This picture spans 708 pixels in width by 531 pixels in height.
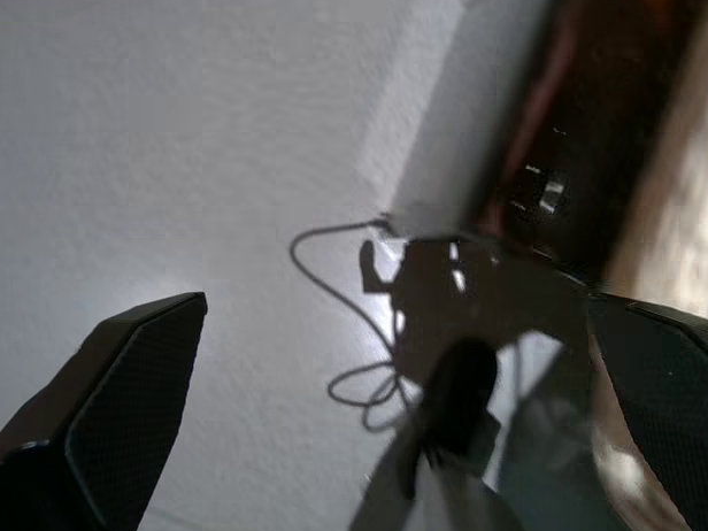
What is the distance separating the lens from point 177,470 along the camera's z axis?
54.4 cm

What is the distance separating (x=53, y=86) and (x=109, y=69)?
84 mm

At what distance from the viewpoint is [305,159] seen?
52.5cm

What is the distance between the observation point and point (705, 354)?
0.221 ft

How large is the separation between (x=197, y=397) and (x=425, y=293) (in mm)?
301

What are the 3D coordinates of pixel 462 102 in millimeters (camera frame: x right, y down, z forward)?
(120, -180, 498)

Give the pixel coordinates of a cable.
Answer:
(338, 295)

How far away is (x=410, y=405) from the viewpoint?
51.2 centimetres

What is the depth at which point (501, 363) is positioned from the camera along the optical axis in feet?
1.62

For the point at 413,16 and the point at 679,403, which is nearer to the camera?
the point at 679,403

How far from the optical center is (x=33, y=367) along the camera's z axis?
569mm

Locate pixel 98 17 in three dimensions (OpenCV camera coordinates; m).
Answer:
(-0.326, -0.317, 0.562)

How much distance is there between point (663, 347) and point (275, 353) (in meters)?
0.49

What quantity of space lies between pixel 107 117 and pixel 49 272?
0.704 ft

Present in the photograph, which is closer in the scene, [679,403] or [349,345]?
[679,403]

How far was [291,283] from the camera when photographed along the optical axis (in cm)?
53.0

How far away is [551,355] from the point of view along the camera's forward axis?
48.5 centimetres
